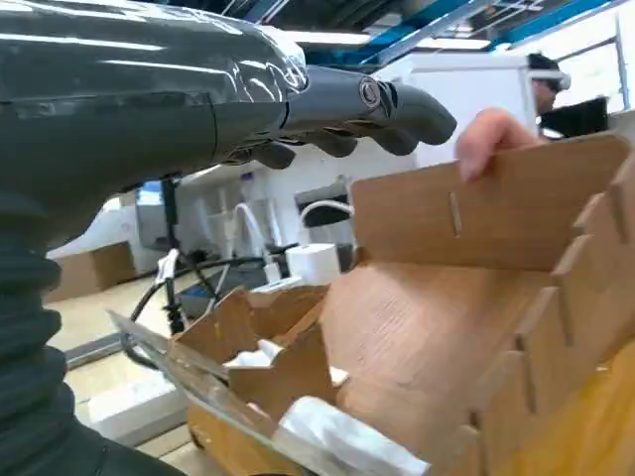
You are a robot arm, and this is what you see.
Between the surface at (378, 184) and the surface at (263, 221), the lens is nearest to the surface at (378, 184).
Between the surface at (198, 343) and the surface at (255, 190), the lens is nearest to the surface at (198, 343).
Between the surface at (119, 422) and the surface at (72, 263), the lens is nearest to the surface at (119, 422).
The surface at (202, 342) has a depth from the camera of 25 cm.
